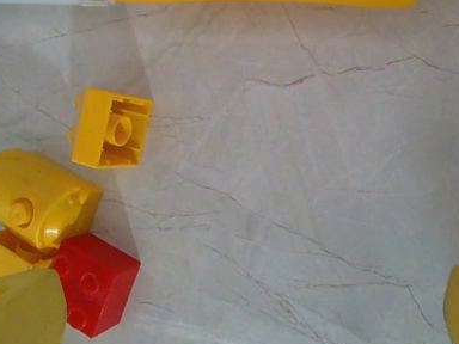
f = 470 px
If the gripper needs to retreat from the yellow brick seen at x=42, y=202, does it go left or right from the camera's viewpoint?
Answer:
right
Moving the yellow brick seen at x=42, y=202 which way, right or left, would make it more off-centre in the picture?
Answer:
left
